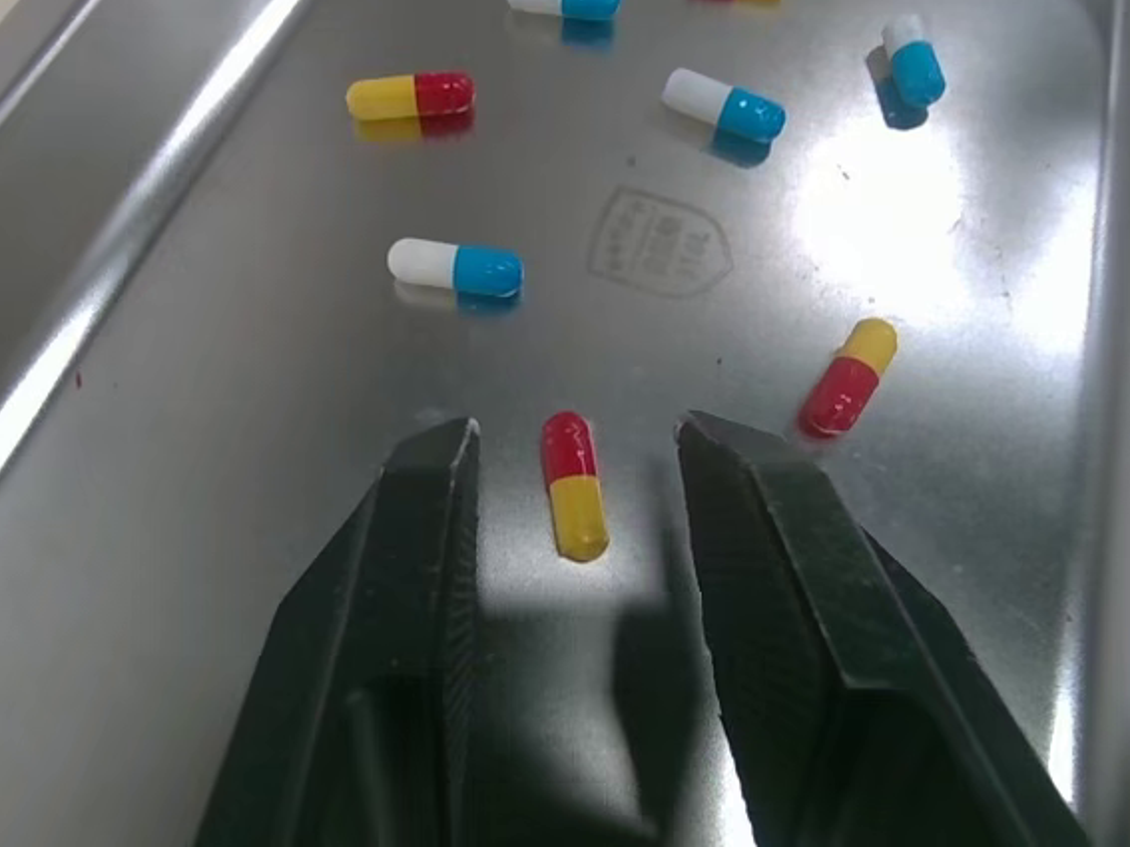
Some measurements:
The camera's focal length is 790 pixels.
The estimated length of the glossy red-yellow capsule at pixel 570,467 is 2 centimetres.
